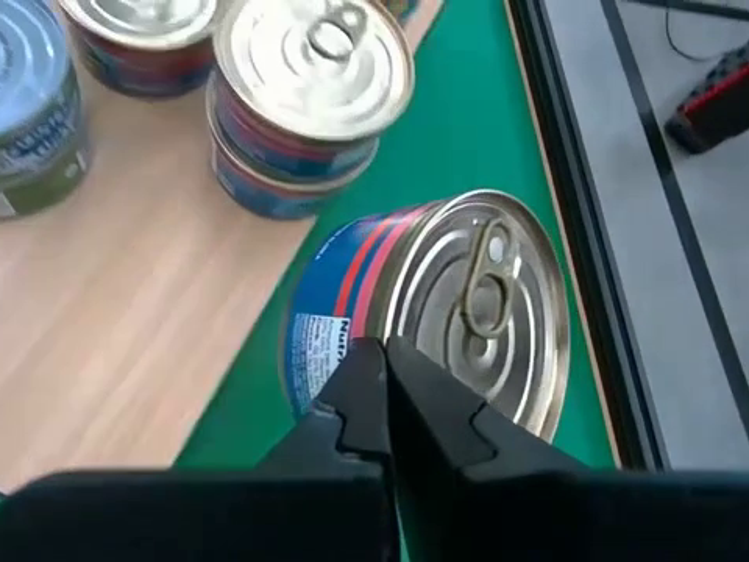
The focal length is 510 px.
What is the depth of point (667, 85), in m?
1.796
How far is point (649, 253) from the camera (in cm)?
149.8
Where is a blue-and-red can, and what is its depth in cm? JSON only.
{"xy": [437, 273], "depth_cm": 12.8}
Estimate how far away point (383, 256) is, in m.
0.123
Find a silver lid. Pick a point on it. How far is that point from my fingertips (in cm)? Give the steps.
Where the fingertips would meet: at (376, 369), depth ≈ 10.9 cm
Silver lid: at (315, 63), depth ≈ 21.4 cm
Forward = object depth − fingertip depth = 21.4 − 10.9 = 10.5 cm
Right of the fingertips ≈ -1.5 cm
Down from the fingertips ≈ -11.1 cm
Total distance = √(forward² + right² + down²) = √(10.5² + (-1.5)² + (-11.1)²) = 15.4 cm
